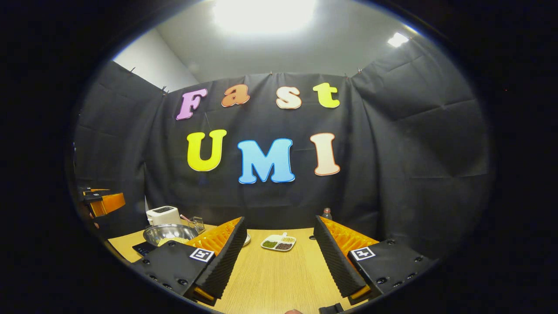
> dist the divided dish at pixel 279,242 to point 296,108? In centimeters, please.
About 100.5 cm.
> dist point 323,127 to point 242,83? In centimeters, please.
About 84.1 cm.
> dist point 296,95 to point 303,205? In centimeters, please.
About 93.9 cm.
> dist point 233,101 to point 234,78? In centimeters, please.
About 35.5 cm.
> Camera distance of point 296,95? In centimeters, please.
About 102.0 cm.
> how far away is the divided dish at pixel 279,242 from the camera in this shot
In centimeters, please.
About 60.4 cm.
